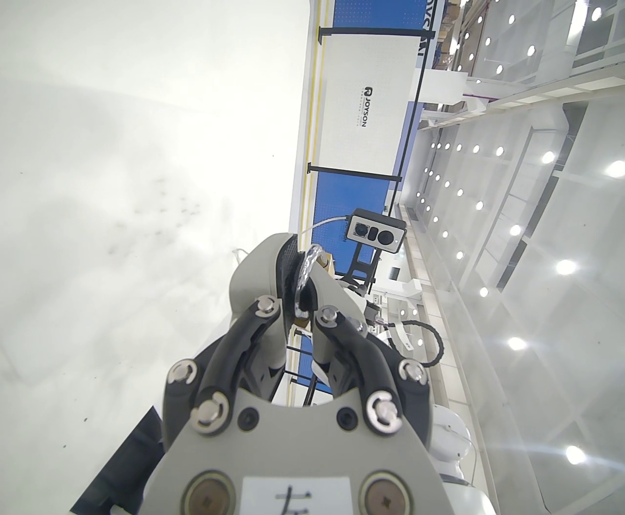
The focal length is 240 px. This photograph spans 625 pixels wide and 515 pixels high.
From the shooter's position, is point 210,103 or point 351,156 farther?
point 351,156

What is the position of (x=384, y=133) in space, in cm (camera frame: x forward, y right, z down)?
(262.0, 90.0, -141.4)

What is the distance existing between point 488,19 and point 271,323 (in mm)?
7634

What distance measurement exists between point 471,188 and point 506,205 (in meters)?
1.141

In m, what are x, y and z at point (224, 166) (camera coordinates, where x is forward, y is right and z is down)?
(0.331, -0.115, -0.130)

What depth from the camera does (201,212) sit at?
0.308 m

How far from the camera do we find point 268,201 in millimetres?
518

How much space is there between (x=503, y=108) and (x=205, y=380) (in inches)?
266.40

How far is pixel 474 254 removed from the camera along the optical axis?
17.187ft

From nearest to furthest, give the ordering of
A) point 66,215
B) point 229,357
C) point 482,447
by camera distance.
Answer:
point 229,357, point 66,215, point 482,447

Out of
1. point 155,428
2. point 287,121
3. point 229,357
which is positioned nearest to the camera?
point 229,357

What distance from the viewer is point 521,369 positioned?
3.746 meters

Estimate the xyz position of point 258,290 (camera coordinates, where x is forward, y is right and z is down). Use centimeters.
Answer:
(11.6, -2.3, 1.7)

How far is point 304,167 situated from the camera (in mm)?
2949

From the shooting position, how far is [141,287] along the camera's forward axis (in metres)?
0.242

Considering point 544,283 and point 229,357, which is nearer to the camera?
point 229,357

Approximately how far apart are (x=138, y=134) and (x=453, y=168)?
7758 millimetres

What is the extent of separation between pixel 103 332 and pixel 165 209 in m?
0.135

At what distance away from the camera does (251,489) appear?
0.161ft

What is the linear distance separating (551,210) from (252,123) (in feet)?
17.890

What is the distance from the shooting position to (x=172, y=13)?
193mm

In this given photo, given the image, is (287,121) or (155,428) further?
(155,428)

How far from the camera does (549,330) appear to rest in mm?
3434
